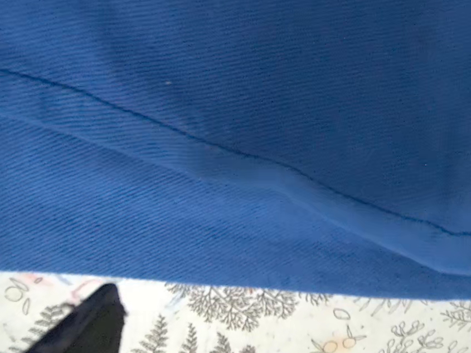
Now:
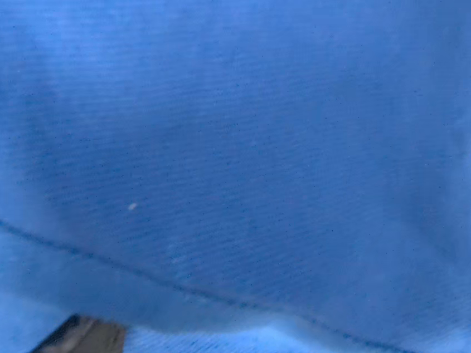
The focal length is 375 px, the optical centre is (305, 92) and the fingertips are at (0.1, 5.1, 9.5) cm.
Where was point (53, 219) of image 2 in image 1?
[118, 91]
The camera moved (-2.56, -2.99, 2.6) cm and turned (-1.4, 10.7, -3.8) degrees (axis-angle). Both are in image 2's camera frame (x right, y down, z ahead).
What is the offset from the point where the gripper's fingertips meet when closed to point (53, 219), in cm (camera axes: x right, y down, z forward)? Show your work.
In image 1: (118, 91)
Lens distortion: small
Corrected for the turn = (118, 91) rotated by (1.4, -10.7, 3.8) degrees = (21, 65)
Disparity in y = 65 - 219 = -154 px
Pixels from centre = 65 - 92 = -27 px
Depth = (focal length * move down - pixels from centre * move ahead) / disparity = (375 * (-2.99) - (-27) * 2.6) / (-154) = (-1121.25 - (-70.2)) / (-154) = -1051.05 / (-154) = 6.8 cm
Right of the camera = (x - centre x) * depth / focal length = (53 - 305) * 6.8 / 375 = -4.6 cm
Down from the camera = (y - centre y) * depth / focal length = (219 - 92) * 6.8 / 375 = 2.3 cm
From the fingertips = (right, down, depth) - fingertips = (-4.6, 2.3, 6.8) - (0.1, 5.1, 9.5) = (-4.7, -2.8, -2.7) cm
Between the fingers? no
